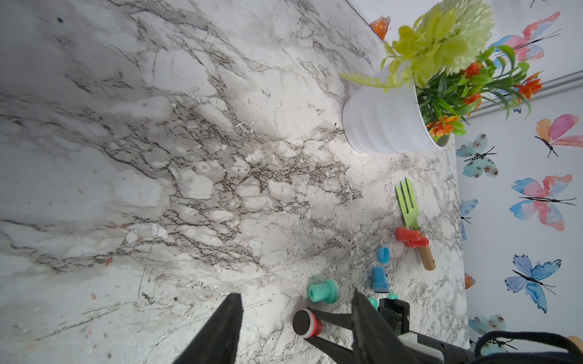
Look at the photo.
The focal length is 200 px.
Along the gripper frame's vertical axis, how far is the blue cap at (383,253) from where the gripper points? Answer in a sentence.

In gripper coordinates, the vertical correction needed to align with the blue cap at (383,253) is 0.178 m down.

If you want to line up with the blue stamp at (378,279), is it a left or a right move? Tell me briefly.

Looks like right.

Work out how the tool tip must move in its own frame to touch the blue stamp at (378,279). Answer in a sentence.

In the tool frame, the offset from the fingertips to the blue stamp at (378,279) is 0.136 m right, 0.187 m down and 0.168 m forward.

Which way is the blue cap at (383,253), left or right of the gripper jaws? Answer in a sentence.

I'm going with right.

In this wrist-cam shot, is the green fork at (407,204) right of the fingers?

yes

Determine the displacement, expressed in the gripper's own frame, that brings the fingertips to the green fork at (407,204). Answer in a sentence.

You'd move 0.239 m right, 0.141 m down and 0.307 m forward.

